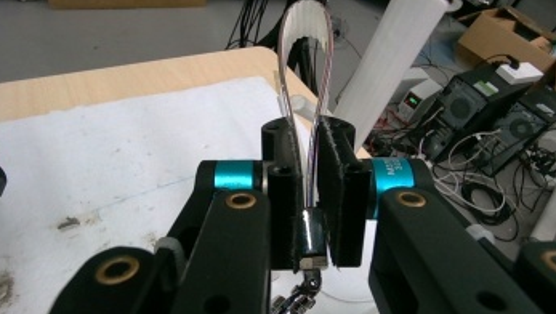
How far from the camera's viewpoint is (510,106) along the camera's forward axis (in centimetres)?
137.4

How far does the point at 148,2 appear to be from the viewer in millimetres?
1709

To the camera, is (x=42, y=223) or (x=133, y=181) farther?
(x=133, y=181)

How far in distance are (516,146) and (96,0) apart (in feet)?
6.215

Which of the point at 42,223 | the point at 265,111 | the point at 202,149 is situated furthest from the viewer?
the point at 265,111

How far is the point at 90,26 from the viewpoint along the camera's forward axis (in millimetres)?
1516

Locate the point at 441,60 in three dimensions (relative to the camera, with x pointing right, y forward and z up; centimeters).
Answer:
(99.6, 213.6, 59.1)

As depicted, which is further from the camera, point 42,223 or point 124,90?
point 124,90

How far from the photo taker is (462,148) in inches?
57.78

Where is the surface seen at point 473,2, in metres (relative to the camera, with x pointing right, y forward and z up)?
(1.402, 2.518, 1.109)

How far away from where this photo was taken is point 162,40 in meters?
1.586

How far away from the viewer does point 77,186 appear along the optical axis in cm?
31.9

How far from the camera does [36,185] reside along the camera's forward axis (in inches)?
12.20

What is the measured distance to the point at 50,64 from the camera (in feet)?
4.269

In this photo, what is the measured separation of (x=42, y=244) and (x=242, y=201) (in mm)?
277

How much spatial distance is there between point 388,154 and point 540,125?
0.538 metres

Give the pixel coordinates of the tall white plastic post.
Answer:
(391,53)

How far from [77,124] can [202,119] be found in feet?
0.437
